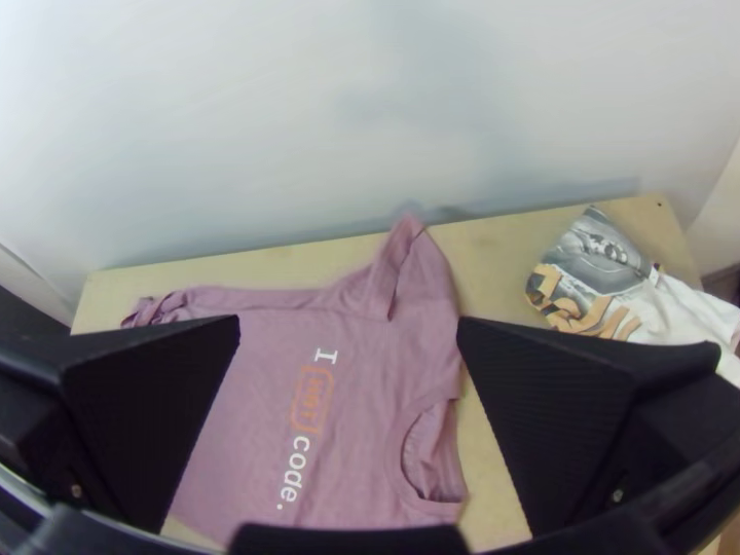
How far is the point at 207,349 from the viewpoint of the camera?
8.3 cm

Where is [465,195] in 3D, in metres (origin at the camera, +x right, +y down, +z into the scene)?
(0.142, -0.118, 0.499)

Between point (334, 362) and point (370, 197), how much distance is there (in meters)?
0.236

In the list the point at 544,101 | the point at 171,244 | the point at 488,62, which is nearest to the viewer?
the point at 488,62

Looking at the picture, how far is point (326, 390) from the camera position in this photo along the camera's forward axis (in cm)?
42.0

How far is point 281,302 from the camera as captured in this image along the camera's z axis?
0.498 metres

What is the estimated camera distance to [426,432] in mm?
359

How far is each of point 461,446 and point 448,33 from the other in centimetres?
43.7

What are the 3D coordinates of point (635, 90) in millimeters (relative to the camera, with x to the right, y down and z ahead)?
(362, -231, 320)

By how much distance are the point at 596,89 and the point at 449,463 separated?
18.69 inches

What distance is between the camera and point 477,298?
42.2cm

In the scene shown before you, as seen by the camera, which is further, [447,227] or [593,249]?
[447,227]

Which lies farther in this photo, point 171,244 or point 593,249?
point 171,244

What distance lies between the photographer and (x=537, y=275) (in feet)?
1.164

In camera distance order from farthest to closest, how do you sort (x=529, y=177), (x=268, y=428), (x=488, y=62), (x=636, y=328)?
1. (x=529, y=177)
2. (x=268, y=428)
3. (x=488, y=62)
4. (x=636, y=328)

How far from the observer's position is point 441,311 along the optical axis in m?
0.428

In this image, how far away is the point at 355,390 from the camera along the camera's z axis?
1.350ft

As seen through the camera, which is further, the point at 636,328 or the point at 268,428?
the point at 268,428

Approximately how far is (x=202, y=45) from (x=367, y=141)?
23.2 cm

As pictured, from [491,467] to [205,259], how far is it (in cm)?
55.1

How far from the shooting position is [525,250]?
0.430 meters

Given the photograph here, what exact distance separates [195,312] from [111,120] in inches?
13.08

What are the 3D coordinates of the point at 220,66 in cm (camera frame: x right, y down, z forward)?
(-16.5, -23.0, 31.3)
